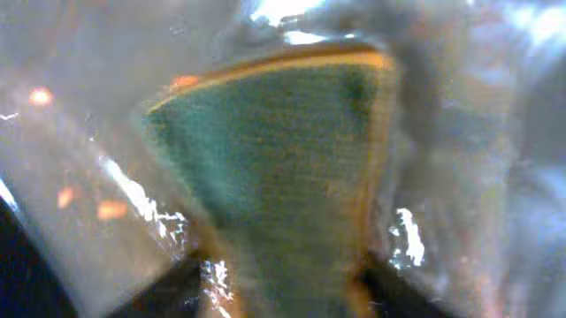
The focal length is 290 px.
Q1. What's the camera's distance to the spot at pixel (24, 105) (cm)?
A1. About 8.4 cm

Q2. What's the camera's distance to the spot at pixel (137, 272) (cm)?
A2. About 10.0 cm

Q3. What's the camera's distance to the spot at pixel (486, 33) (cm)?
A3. About 7.2 cm

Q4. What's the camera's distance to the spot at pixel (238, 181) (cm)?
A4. About 8.5 cm

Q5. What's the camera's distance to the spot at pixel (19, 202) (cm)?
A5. About 9.2 cm

